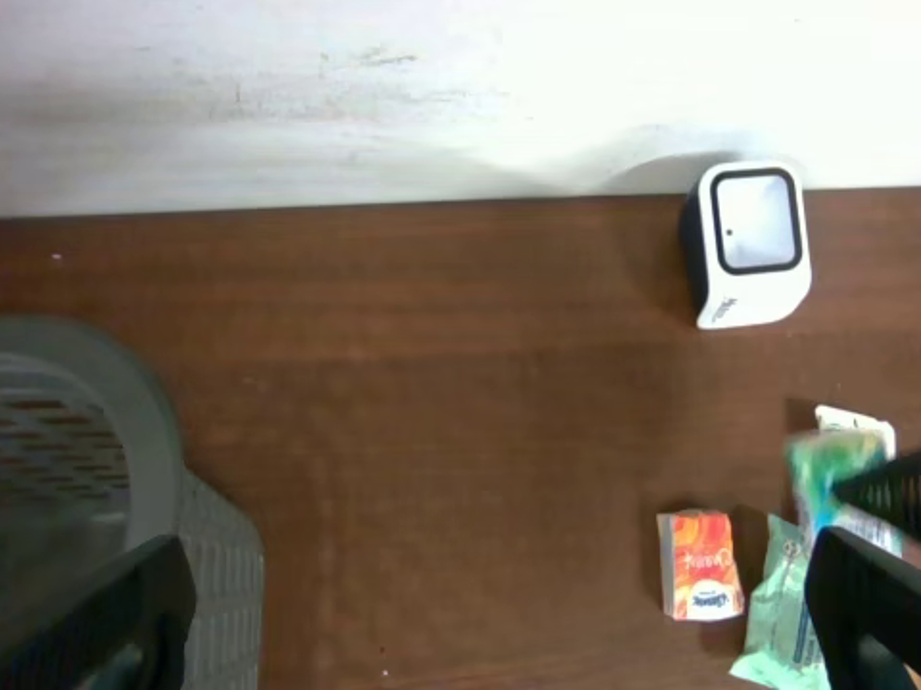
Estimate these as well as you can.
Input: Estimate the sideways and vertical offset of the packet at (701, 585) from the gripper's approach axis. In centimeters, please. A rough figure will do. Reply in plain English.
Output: To line the gripper up with the packet at (701, 585) in its own frame, it should move 15 centimeters to the right and 29 centimeters down.
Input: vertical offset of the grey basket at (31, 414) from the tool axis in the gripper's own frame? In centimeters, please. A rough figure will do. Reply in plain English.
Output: The gripper's vertical error to the grey basket at (31, 414), expressed in its own frame, is 8 centimeters down.
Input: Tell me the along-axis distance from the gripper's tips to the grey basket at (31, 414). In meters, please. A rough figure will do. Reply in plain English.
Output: Along where the gripper points, the separation between its tips and the grey basket at (31, 414) is 0.17 meters.
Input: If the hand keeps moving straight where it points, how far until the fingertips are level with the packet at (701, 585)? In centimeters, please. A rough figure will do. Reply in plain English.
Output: The forward distance from the fingertips along the approach axis to the packet at (701, 585) is 26 centimeters.
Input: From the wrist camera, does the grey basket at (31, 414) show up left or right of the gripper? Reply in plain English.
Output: With the gripper as reference, the grey basket at (31, 414) sits to the left.
